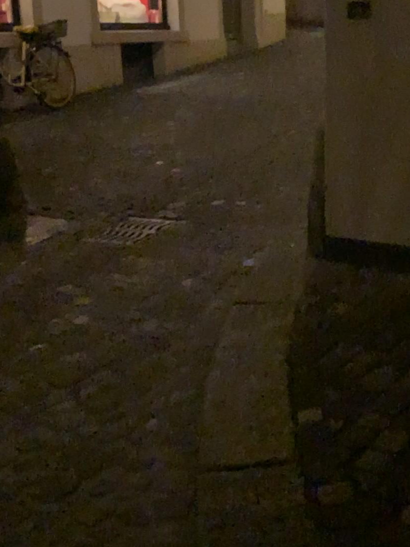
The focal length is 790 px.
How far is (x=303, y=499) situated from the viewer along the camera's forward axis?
6.62 feet

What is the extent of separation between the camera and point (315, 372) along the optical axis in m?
2.67

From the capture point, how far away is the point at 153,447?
2.45m

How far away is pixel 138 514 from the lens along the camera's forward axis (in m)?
2.17

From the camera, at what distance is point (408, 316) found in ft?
9.96

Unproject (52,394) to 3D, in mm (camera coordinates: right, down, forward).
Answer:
(-525, 416, 2827)

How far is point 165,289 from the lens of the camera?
367 cm

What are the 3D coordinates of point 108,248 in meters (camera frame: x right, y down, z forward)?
(-0.53, -0.14, 4.38)

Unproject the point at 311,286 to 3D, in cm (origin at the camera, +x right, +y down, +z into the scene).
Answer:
(47, 6, 345)

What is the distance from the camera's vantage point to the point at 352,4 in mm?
3331

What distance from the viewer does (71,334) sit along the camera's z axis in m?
3.30

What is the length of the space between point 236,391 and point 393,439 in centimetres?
58

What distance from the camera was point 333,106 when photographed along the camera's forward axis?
353cm
